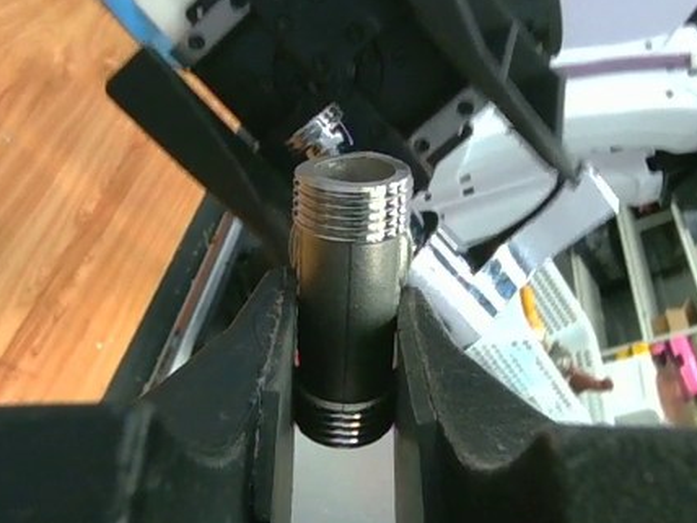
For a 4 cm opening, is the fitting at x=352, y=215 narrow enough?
yep
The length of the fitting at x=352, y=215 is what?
5.1 cm
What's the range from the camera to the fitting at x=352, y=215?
11.2 cm
